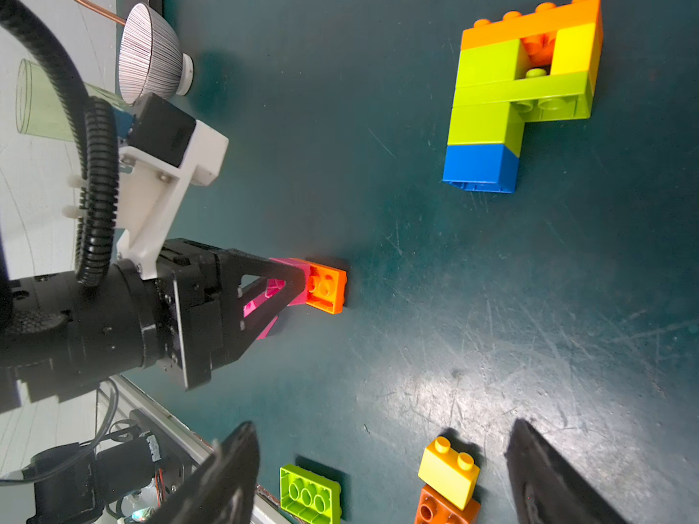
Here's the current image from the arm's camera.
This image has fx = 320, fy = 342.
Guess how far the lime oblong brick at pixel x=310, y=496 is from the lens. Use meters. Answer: 0.279
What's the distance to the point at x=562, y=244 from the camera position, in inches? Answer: 6.6
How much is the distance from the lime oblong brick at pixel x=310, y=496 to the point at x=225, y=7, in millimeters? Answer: 507
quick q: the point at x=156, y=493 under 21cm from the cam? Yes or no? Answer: no
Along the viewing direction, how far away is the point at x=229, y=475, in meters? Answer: 0.088
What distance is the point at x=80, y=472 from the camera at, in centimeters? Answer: 41.9
